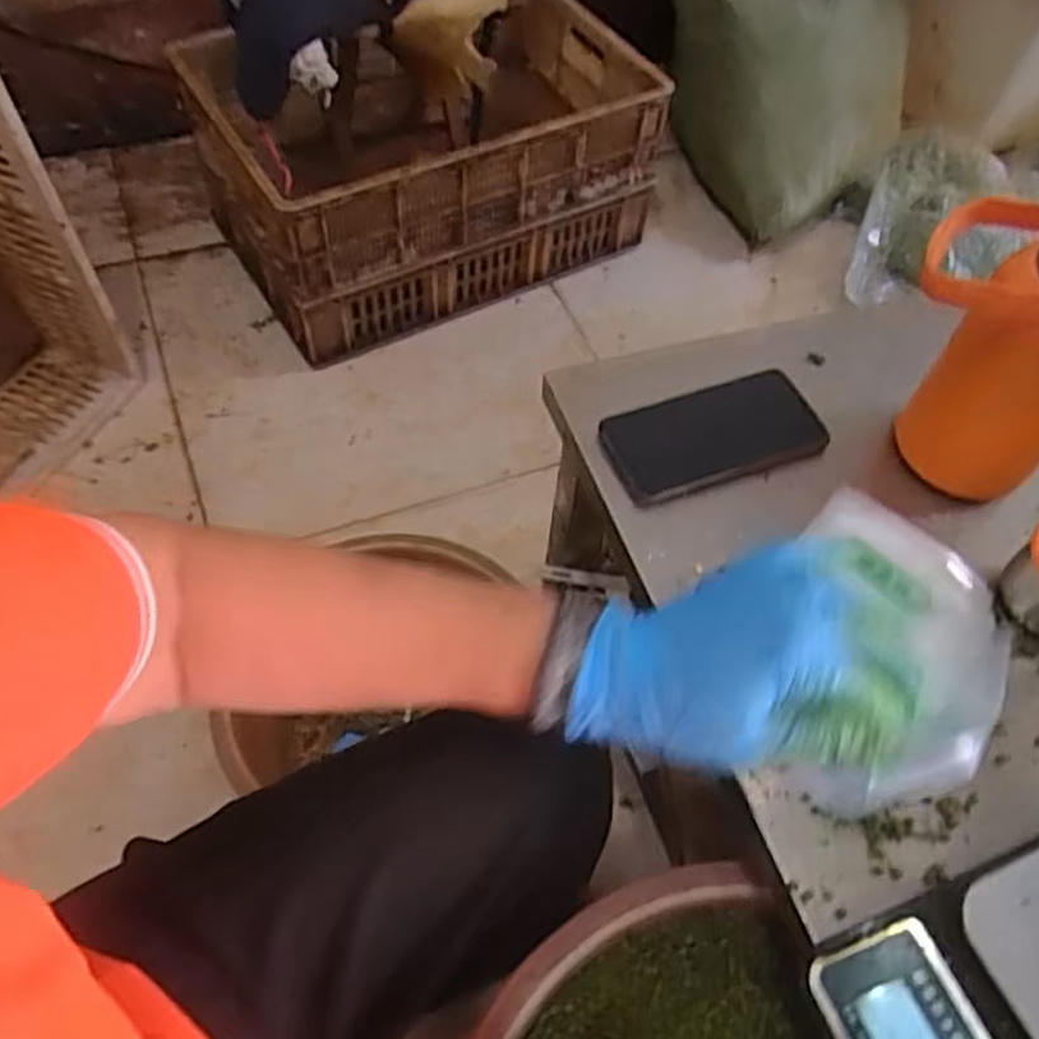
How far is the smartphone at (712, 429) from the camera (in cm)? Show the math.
Opposite edges: (610, 468), (811, 407)
Real size across the view ~ 14.9 cm
Size in pixels = sqrt((811 - 610)**2 + (468 - 407)**2) = 210 px
Focal length ~ 830 px
Distance from the camera = focal length * real size / size in pixels = 830 * 14.9 / 210 = 58.9 cm
